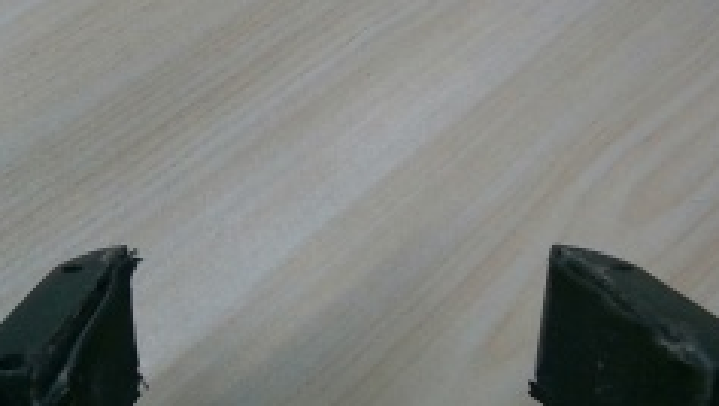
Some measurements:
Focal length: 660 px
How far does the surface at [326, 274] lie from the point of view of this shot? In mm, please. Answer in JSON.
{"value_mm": 134}
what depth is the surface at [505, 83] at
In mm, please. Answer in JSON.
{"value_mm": 169}
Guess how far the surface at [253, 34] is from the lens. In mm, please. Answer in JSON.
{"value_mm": 159}
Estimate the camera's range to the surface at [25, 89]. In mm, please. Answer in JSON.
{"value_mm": 139}
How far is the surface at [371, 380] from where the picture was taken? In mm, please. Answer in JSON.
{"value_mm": 126}
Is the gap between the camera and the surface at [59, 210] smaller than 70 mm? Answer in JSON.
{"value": false}
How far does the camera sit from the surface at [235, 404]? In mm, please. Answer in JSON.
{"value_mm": 118}
